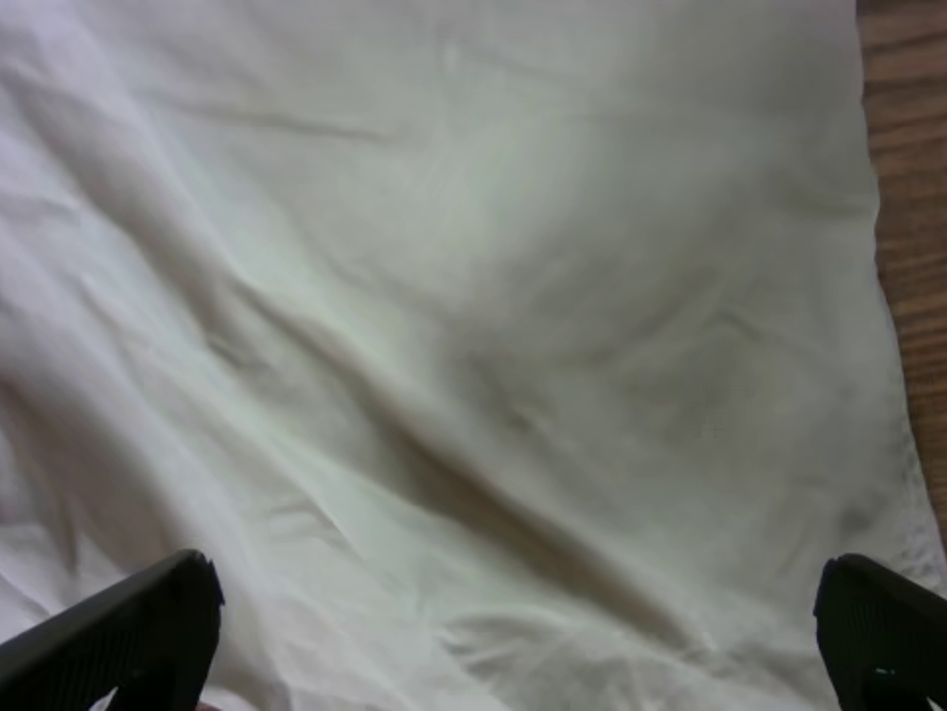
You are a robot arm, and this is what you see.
How far would my fingertips travel in a straight line to get to the cloth at (x=389, y=309)? (Unit: cm) A rough figure will do. Format: JSON
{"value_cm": 11}
